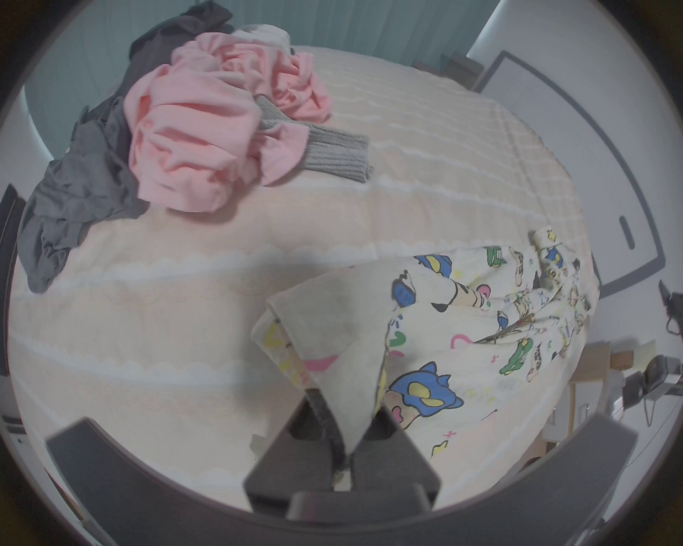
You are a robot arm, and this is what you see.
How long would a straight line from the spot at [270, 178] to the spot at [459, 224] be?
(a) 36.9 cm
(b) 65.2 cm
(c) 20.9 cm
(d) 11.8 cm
(c)

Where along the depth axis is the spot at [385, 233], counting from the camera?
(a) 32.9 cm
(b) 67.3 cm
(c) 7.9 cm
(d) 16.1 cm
(d)

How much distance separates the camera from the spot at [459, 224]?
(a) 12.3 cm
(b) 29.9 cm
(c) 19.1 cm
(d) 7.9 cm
(c)

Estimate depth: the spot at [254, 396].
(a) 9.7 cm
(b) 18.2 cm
(a)

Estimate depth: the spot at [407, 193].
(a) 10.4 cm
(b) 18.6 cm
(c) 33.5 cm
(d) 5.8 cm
(b)

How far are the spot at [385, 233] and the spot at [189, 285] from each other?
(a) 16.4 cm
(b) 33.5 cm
(a)

